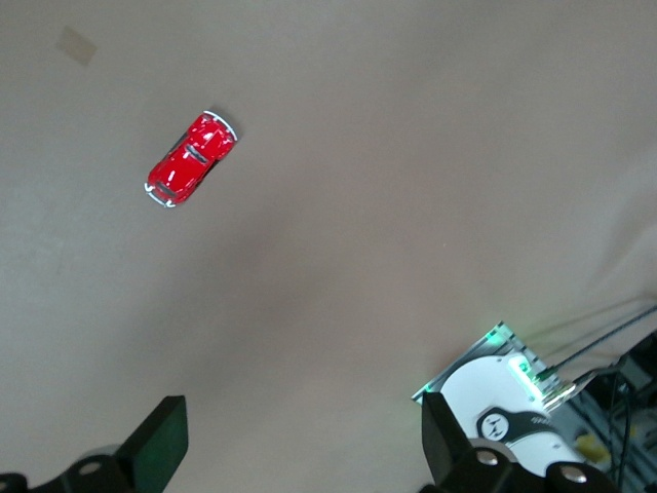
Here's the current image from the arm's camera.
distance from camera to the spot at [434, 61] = 44.5 centimeters
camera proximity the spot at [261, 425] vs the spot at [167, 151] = the spot at [167, 151]
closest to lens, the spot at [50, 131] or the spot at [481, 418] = the spot at [50, 131]
